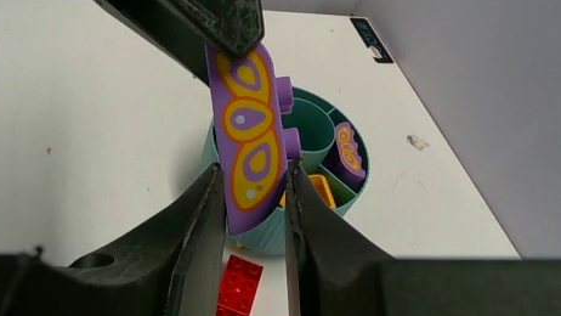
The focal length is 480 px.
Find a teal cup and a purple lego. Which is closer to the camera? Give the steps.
Teal cup: pixel (315, 116), depth ≈ 43.3 cm
Purple lego: pixel (249, 100), depth ≈ 13.5 cm
Comparison: 13.5 < 43.3
Closer to the camera: purple lego
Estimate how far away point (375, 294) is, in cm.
3.9
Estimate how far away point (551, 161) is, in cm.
51.1
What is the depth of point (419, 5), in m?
0.694
